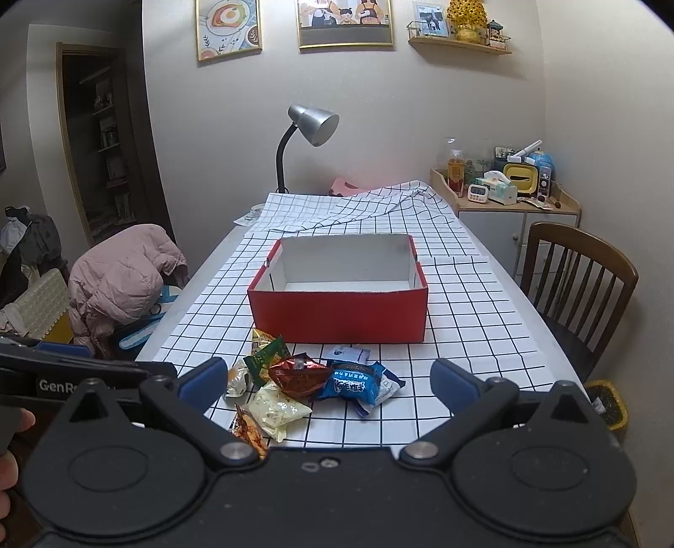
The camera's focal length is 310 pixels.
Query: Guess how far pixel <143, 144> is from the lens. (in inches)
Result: About 88.7 inches from the camera.
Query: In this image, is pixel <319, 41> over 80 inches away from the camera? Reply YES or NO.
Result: NO
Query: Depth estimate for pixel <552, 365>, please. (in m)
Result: It's roughly 0.408 metres from the lens.
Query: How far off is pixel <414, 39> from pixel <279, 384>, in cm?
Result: Roughly 131.6 centimetres in a straight line.
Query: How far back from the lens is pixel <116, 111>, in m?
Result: 2.055 metres from the camera.
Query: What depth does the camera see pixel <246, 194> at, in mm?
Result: 1345 millimetres or so.
